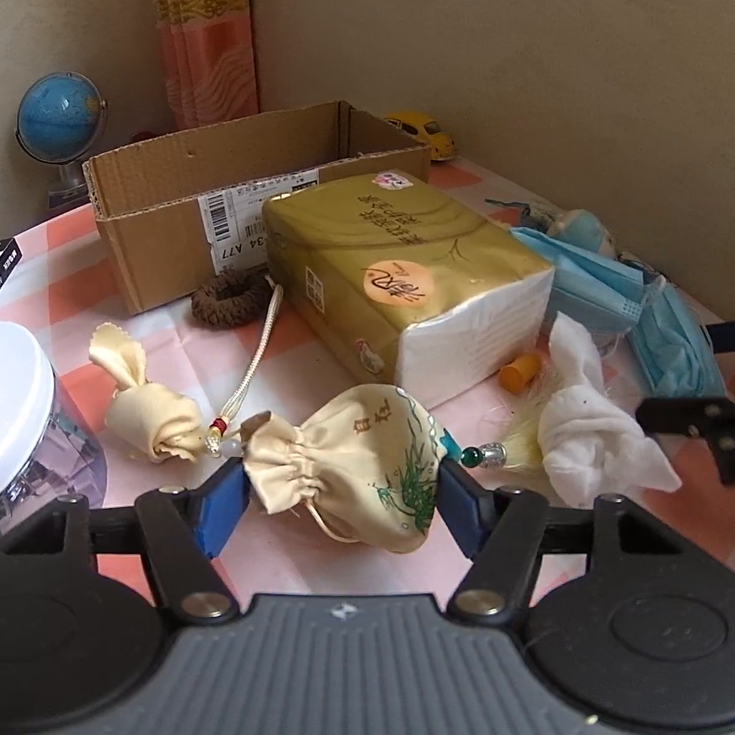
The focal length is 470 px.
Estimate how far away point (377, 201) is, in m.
0.242
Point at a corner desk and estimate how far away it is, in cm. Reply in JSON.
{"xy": [286, 562], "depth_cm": 16.7}
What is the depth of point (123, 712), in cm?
3.7
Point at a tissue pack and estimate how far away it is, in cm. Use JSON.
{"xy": [411, 275], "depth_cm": 19.4}
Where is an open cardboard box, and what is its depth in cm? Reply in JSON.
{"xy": [255, 188], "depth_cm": 25.4}
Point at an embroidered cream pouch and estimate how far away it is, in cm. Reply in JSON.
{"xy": [349, 456], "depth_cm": 14.5}
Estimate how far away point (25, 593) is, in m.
0.053
